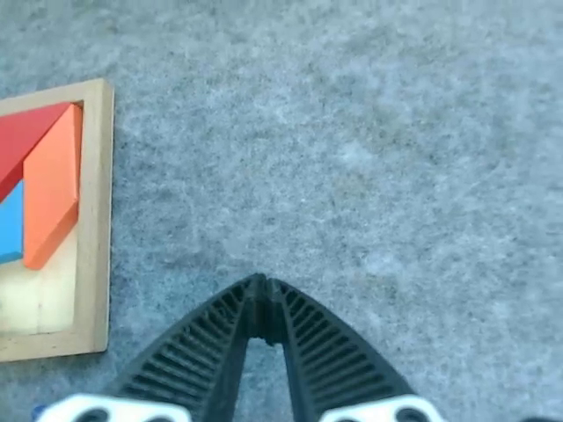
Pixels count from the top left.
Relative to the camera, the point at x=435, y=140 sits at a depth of 6 inches.
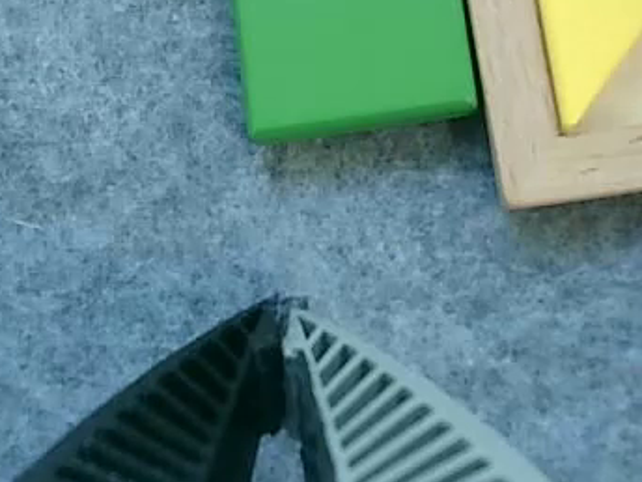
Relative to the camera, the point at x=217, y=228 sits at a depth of 5 inches.
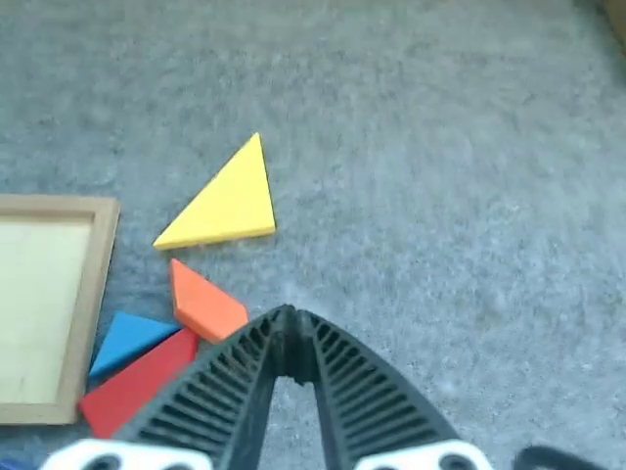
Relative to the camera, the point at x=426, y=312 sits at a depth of 9 inches.
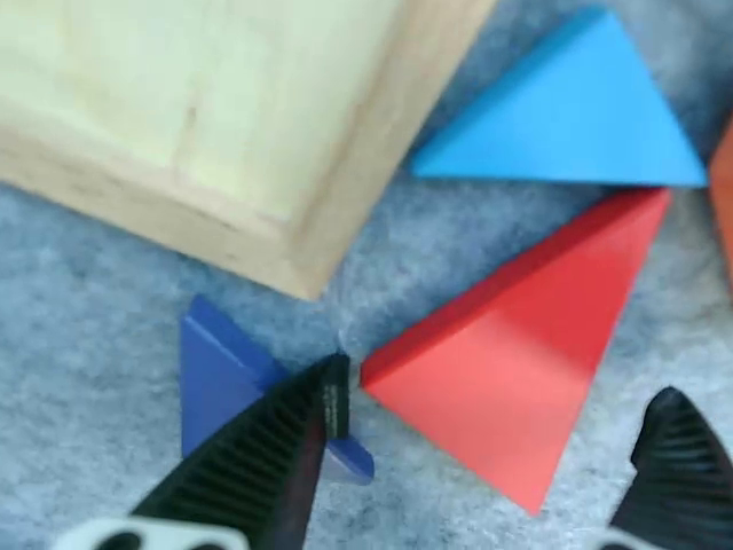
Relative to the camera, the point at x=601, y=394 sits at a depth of 5 inches.
